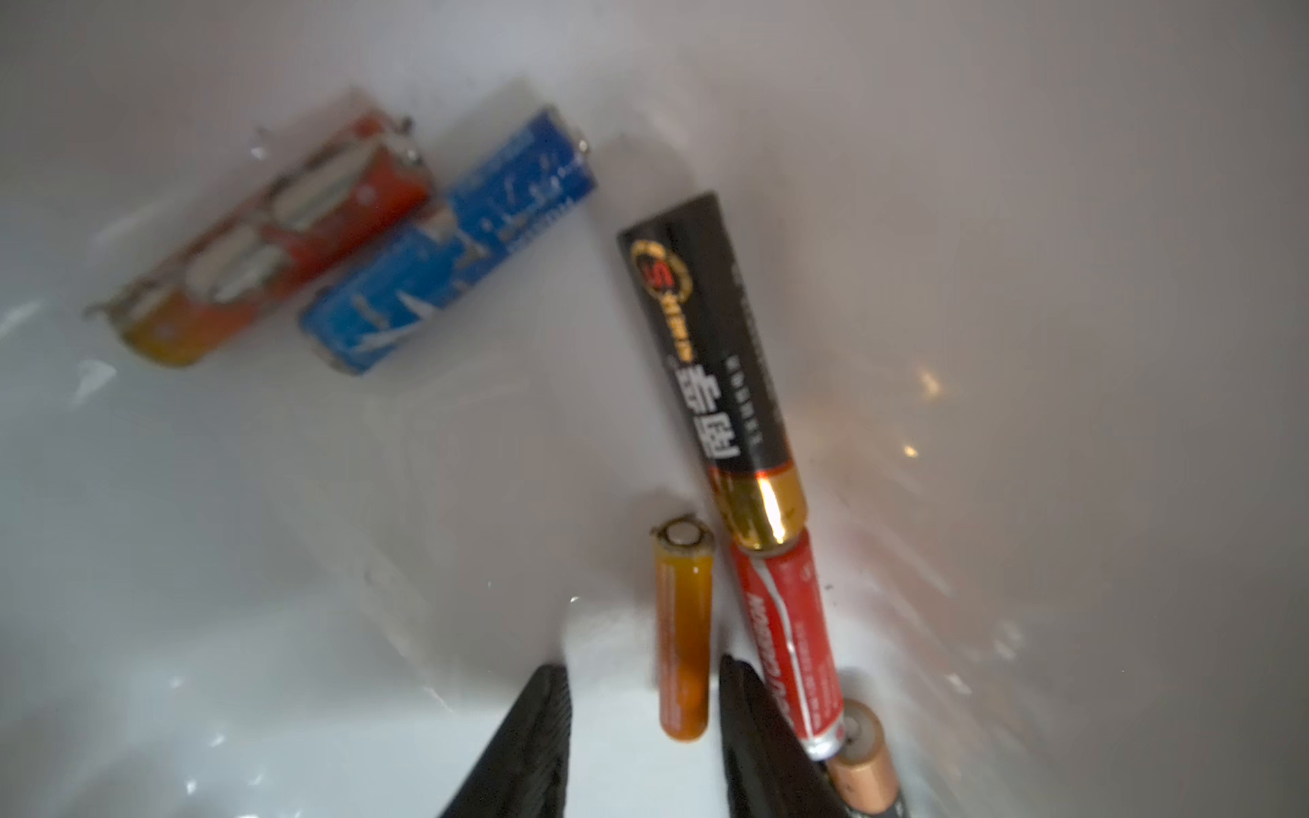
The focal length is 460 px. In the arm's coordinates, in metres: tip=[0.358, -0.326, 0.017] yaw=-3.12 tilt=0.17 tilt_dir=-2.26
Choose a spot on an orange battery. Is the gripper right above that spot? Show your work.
Orange battery: at (684, 630)
Going straight down, the gripper lands at: (647, 683)
Error right in the picture: about 0.007 m
Error up in the picture: about 0.015 m
Picture right, in the arm's axes = (cos(yaw), sin(yaw)) = (cos(-3.12), sin(-3.12)) = (-1.000, -0.022)
Picture up, in the arm's axes = (-sin(yaw), cos(yaw)) = (0.022, -1.000)
Move = error right * picture right + error up * picture up = 0.007 * (-1.000, -0.022) + 0.015 * (0.022, -1.000) = (-0.007, -0.015) m
Goal = tip + move = (0.358, -0.326) + (-0.007, -0.015) = (0.351, -0.341) m
Distance to move = sqrt((-0.007)^2 + (-0.015)^2) = 0.017 m
Lined up (within 0.02 m)? 0.017 < 0.02, so yes
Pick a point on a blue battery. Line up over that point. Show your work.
Blue battery: at (446, 240)
Going straight down, the gripper lands at: (647, 683)
Error right in the picture: about -0.026 m
Error up in the picture: about 0.081 m
Picture right, in the arm's axes = (cos(yaw), sin(yaw)) = (cos(-3.12), sin(-3.12)) = (-1.000, -0.022)
Picture up, in the arm's axes = (-sin(yaw), cos(yaw)) = (0.022, -1.000)
Move = error right * picture right + error up * picture up = -0.026 * (-1.000, -0.022) + 0.081 * (0.022, -1.000) = (0.028, -0.080) m
Goal = tip + move = (0.358, -0.326) + (0.028, -0.080) = (0.386, -0.406) m
Distance to move = sqrt(0.028^2 + (-0.080)^2) = 0.085 m
Already lined up (within 0.02 m)? 0.085 >= 0.02, so no
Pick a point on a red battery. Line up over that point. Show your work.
Red battery: at (787, 638)
Going straight down, the gripper lands at: (647, 683)
Error right in the picture: about 0.025 m
Error up in the picture: about 0.015 m
Picture right, in the arm's axes = (cos(yaw), sin(yaw)) = (cos(-3.12), sin(-3.12)) = (-1.000, -0.022)
Picture up, in the arm's axes = (-sin(yaw), cos(yaw)) = (0.022, -1.000)
Move = error right * picture right + error up * picture up = 0.025 * (-1.000, -0.022) + 0.015 * (0.022, -1.000) = (-0.025, -0.016) m
Goal = tip + move = (0.358, -0.326) + (-0.025, -0.016) = (0.333, -0.342) m
Distance to move = sqrt((-0.025)^2 + (-0.016)^2) = 0.030 m
Already lined up (within 0.02 m)? 0.030 >= 0.02, so no
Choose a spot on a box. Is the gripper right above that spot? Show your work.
Box: at (992, 283)
Going straight down, the gripper lands at: (647, 683)
Error right in the picture: about 0.056 m
Error up in the picture: about 0.075 m
Picture right, in the arm's axes = (cos(yaw), sin(yaw)) = (cos(-3.12), sin(-3.12)) = (-1.000, -0.022)
Picture up, in the arm's axes = (-sin(yaw), cos(yaw)) = (0.022, -1.000)
Move = error right * picture right + error up * picture up = 0.056 * (-1.000, -0.022) + 0.075 * (0.022, -1.000) = (-0.054, -0.076) m
Goal = tip + move = (0.358, -0.326) + (-0.054, -0.076) = (0.304, -0.402) m
Distance to move = sqrt((-0.054)^2 + (-0.076)^2) = 0.093 m
Lined up (within 0.02 m)? 0.093 >= 0.02, so no
